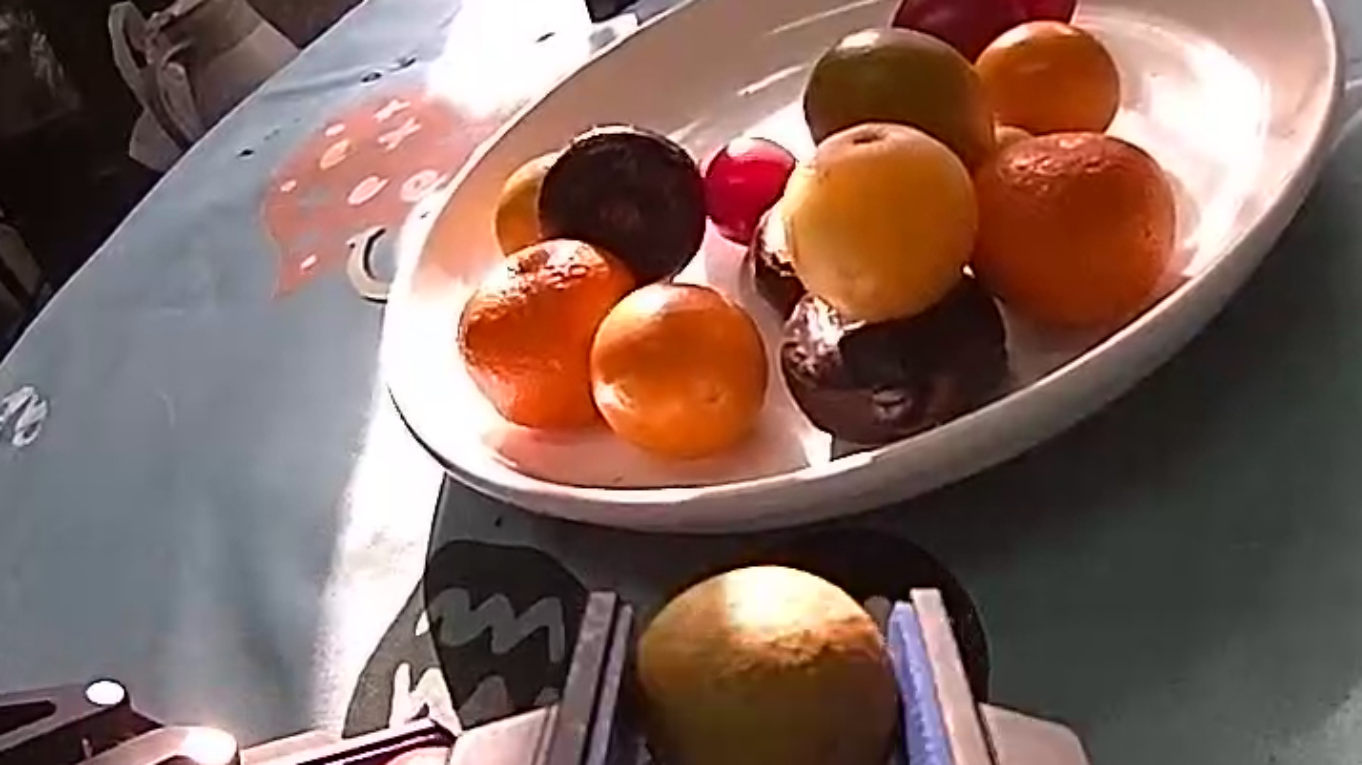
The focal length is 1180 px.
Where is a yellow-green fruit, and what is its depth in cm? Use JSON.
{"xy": [762, 668], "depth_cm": 10.7}
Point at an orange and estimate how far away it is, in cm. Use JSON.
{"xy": [527, 323], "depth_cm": 26.2}
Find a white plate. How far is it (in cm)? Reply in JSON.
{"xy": [1217, 31], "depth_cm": 29.4}
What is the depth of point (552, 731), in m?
0.097
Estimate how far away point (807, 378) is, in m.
0.230
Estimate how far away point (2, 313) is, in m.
1.753
